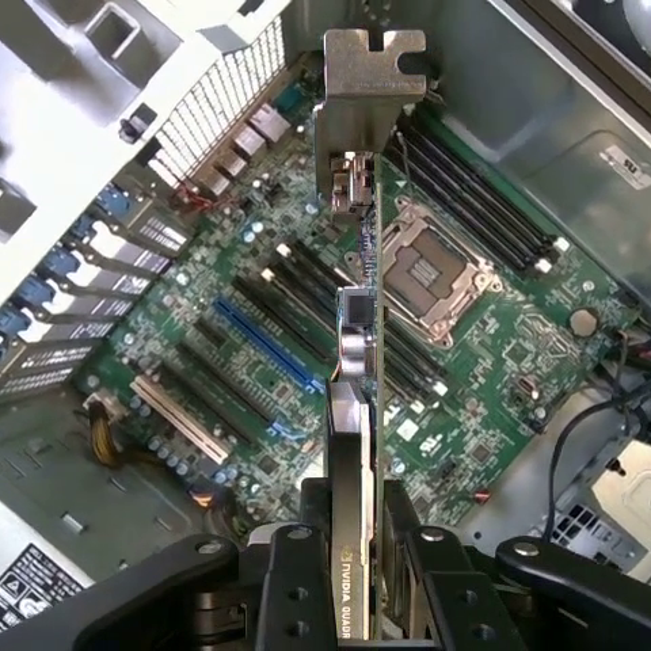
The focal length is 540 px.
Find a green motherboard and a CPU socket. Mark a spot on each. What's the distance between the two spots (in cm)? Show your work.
Green motherboard: at (235, 331), depth ~ 39.1 cm
CPU socket: at (437, 277), depth ~ 39.0 cm
Difference in the image plane ~ 15.2 cm
Depth difference = 39.1 - 39.0 = 0.1 cm
Straight-line distance = sqrt(difference in the image plane**2 + depth difference**2) = sqrt(15.2**2 + 0.1**2) = 15.2 cm
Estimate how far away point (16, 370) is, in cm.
29.5
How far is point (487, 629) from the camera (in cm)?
8.2
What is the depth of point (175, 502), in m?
0.375
